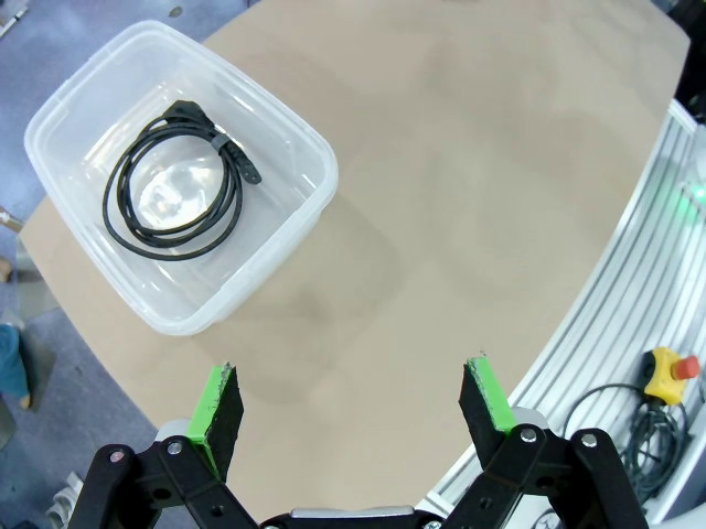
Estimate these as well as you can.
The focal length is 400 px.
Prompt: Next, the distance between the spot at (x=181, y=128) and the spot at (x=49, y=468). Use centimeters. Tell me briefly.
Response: Around 159.0 centimetres.

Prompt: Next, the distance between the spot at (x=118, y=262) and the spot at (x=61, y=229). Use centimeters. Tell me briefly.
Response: Around 21.6 centimetres.

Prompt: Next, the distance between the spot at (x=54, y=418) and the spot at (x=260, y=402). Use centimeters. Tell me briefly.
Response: Around 140.4 centimetres.

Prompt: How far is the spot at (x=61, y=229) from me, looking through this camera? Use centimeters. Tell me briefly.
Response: Somewhere near 41.7 centimetres.

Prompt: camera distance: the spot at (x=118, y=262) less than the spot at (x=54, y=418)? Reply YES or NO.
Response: YES

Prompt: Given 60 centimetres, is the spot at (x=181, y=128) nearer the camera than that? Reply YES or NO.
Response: YES

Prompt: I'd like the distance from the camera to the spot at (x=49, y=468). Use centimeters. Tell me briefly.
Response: The spot at (x=49, y=468) sits about 113.0 centimetres away.

